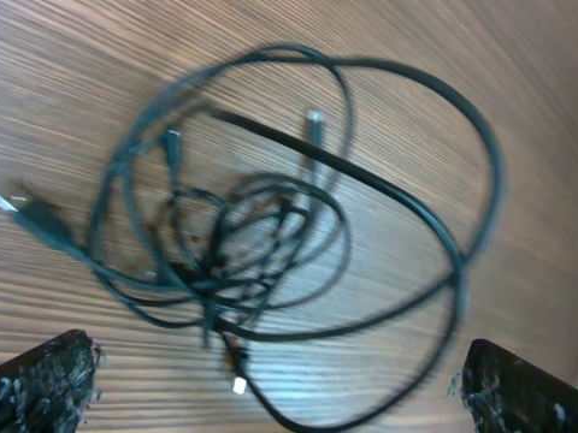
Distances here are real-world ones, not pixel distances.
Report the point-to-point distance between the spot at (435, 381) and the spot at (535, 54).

0.361 metres.

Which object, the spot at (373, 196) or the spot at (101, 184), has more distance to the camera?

The spot at (373, 196).

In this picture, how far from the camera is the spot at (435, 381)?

0.449 metres.

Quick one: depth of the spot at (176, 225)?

0.235 metres.

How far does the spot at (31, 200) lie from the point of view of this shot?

0.192 metres.

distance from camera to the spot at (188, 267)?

0.247 metres.

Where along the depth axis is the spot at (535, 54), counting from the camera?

0.375 metres.

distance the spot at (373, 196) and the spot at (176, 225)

0.159 metres.

